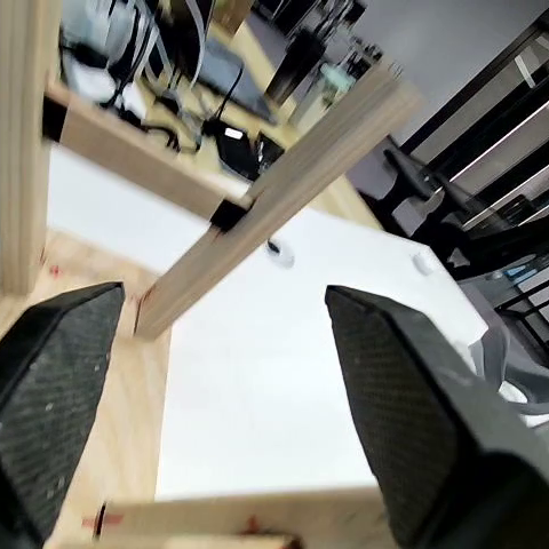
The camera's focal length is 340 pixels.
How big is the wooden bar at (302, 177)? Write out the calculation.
Physical size ~ 23.0 cm
Edge pixels: (141, 336), (400, 82)
Apparent size = sqrt((400 - 141)**2 + (336 - 82)**2) = 363 px
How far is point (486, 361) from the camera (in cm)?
61.2
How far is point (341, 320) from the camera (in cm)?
9.1
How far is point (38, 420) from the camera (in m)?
0.06
